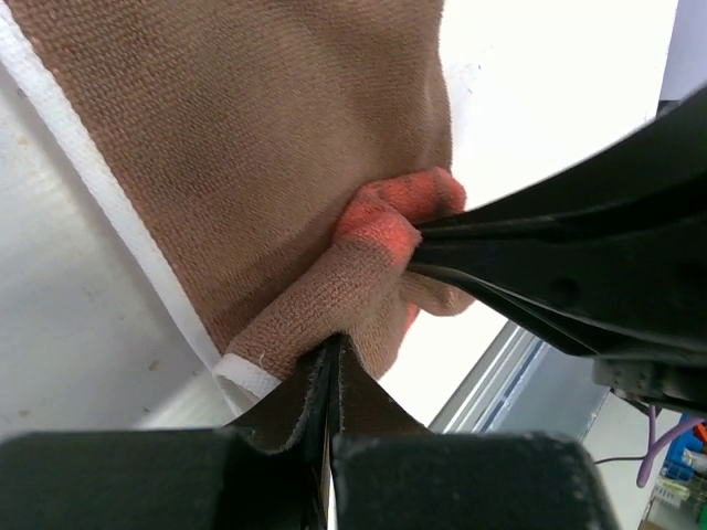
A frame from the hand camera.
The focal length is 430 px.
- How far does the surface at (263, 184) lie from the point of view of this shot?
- 12.3 cm.
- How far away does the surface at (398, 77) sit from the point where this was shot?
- 14.1 cm.
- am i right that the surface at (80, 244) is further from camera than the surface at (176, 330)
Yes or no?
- No.
